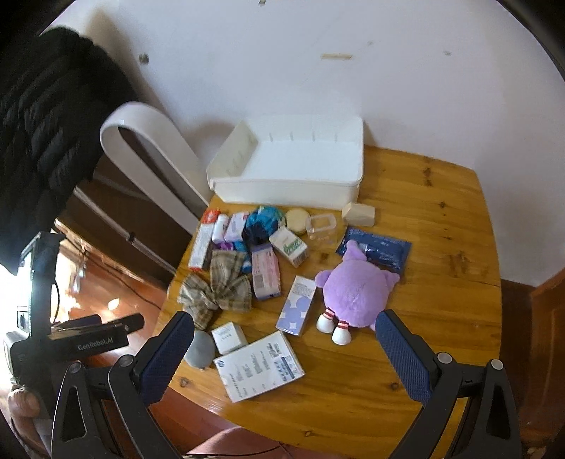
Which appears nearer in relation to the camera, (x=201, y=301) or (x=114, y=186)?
(x=201, y=301)

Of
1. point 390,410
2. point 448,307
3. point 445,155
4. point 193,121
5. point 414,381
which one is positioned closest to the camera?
point 414,381

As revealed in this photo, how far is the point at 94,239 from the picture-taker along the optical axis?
55.1 centimetres

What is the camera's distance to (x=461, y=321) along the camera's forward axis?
0.840ft

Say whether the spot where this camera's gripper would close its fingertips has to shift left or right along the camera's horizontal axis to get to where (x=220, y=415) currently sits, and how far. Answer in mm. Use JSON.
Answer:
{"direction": "left", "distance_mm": 101}

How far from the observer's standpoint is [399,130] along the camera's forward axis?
1.318 ft

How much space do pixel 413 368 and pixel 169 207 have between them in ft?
2.524

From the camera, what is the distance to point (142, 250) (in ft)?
2.193

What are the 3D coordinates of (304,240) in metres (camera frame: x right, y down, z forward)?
(0.041, -0.012, 0.387)

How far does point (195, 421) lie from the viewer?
0.799 meters

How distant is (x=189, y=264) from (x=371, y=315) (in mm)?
330

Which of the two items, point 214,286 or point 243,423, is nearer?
point 243,423

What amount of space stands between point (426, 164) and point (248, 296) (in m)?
0.504

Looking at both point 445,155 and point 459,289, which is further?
point 445,155

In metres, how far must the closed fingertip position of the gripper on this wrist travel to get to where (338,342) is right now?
0.195

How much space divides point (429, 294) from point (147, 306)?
4.911 ft

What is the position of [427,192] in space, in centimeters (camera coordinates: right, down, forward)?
(31.7, -11.8, 38.6)

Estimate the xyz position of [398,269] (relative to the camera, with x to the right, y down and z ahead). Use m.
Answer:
(0.183, 0.036, 0.304)

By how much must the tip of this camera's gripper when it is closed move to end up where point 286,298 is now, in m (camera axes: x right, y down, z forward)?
(0.007, 0.047, 0.214)

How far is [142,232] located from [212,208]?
1.688 ft

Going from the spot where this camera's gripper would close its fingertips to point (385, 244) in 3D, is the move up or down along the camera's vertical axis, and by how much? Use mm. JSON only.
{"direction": "up", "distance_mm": 41}

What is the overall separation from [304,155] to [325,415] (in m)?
0.533

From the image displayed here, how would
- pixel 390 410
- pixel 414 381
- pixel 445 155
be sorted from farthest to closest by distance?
pixel 445 155 → pixel 390 410 → pixel 414 381

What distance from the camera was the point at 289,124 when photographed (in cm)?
49.3

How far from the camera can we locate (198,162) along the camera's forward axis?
480mm

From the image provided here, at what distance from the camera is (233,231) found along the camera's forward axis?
402mm

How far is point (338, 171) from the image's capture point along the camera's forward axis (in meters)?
0.447
